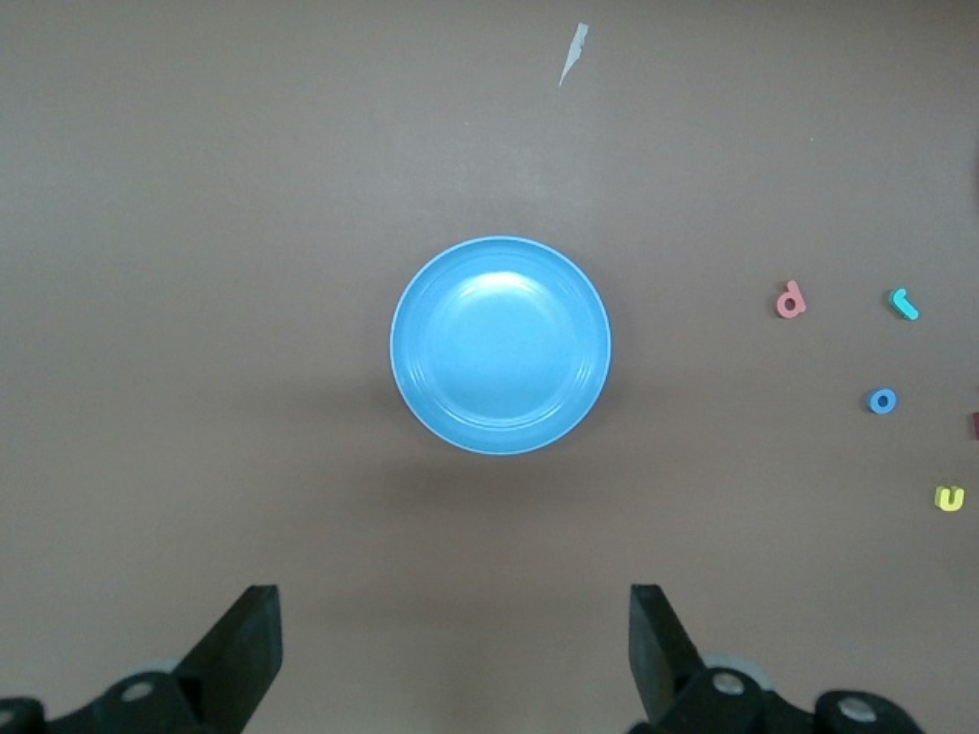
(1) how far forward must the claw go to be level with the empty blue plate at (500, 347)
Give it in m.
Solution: 0.394 meters.
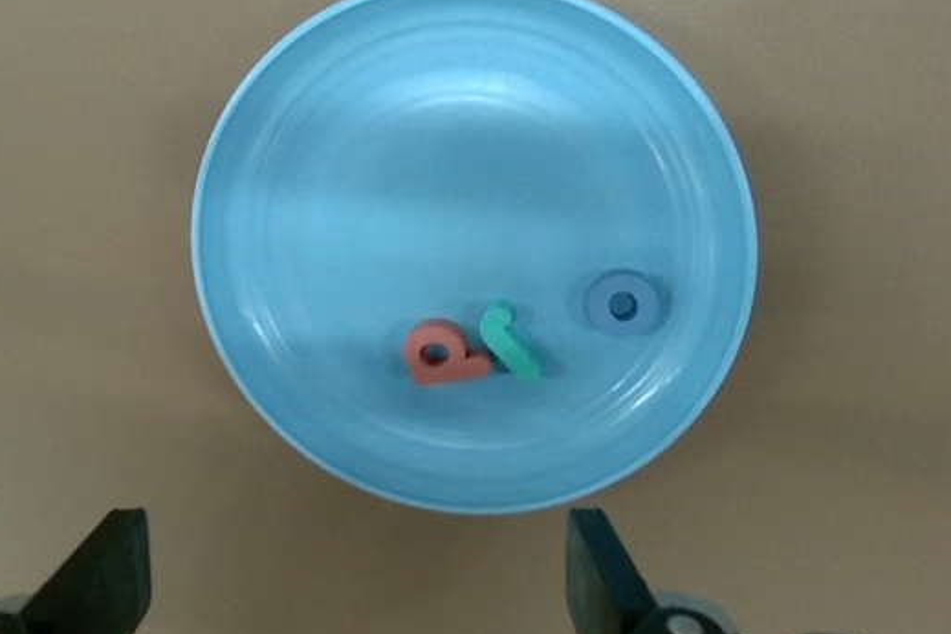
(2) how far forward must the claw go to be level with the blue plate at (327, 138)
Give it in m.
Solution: 0.107 meters.
